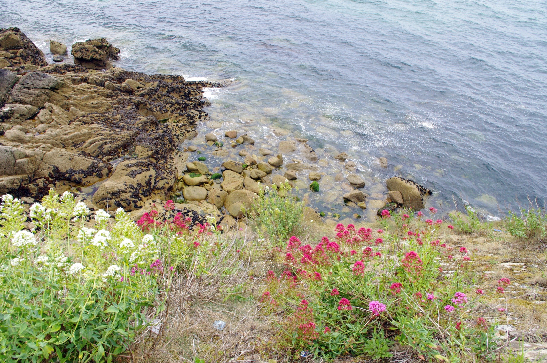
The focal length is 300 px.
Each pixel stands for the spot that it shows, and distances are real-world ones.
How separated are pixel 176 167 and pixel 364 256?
844cm

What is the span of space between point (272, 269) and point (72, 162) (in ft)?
24.9

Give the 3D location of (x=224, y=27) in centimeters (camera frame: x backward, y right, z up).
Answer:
(-2647, -432, 1359)

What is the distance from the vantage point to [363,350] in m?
2.85

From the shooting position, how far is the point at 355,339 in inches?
118

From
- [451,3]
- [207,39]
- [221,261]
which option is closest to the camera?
[221,261]

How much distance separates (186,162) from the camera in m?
11.1

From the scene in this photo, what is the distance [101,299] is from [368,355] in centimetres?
245

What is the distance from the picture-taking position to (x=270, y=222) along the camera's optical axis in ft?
21.4

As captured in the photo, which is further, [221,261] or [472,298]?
[221,261]

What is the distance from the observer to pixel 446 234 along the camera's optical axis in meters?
6.92

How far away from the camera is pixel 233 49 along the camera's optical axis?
73.6ft

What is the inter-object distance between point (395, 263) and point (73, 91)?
13.7 meters

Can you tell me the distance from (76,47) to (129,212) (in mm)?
14456

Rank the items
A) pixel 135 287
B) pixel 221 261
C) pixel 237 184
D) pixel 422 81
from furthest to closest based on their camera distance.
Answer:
pixel 422 81 > pixel 237 184 > pixel 221 261 > pixel 135 287

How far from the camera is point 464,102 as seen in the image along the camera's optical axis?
16.7 m

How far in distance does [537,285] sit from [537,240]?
7.19ft

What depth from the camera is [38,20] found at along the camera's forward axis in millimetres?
25203

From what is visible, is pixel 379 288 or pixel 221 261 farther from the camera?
pixel 221 261

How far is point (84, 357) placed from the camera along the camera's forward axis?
2186 millimetres

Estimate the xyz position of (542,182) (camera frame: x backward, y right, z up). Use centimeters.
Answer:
(-1176, 1053, -4)

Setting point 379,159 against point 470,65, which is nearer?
point 379,159

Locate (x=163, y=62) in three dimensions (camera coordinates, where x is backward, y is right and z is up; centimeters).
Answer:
(-1958, -718, 773)
